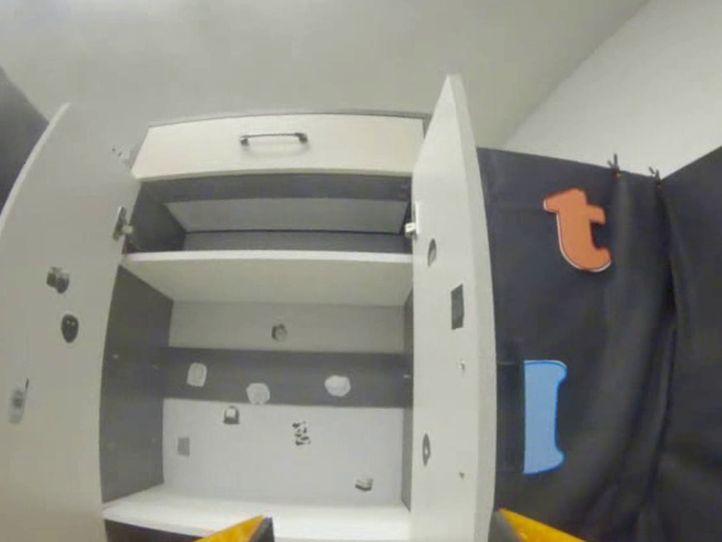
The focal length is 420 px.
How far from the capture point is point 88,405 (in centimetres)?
46.0

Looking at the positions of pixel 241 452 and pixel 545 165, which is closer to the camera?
pixel 241 452

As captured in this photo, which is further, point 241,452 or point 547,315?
point 547,315

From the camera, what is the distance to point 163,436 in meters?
0.69

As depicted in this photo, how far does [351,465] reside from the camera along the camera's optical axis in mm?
690

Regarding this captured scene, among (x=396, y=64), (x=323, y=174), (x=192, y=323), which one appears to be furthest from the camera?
(x=396, y=64)

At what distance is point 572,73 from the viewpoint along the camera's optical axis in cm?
164.2

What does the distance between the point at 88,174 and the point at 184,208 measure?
0.25 metres

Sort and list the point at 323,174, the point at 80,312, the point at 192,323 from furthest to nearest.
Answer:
the point at 192,323 > the point at 323,174 > the point at 80,312

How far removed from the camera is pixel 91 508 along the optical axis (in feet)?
1.29

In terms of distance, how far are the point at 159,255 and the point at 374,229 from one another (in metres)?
0.42

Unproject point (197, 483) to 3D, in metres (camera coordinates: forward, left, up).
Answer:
(0.657, 0.332, -0.456)

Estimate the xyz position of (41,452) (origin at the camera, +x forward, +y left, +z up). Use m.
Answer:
(0.335, 0.395, -0.219)

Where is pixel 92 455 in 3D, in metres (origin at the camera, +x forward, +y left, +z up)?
(0.437, 0.393, -0.273)

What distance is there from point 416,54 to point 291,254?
1.65 meters

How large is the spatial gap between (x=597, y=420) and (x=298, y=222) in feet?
2.72

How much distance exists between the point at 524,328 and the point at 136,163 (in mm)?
862

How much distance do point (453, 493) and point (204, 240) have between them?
73.2 cm

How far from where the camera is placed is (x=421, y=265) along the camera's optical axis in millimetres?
509

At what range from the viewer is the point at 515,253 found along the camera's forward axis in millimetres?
935

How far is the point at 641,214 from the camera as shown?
0.98 metres

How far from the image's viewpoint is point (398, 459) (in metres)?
0.70

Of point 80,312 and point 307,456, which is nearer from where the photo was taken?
point 80,312
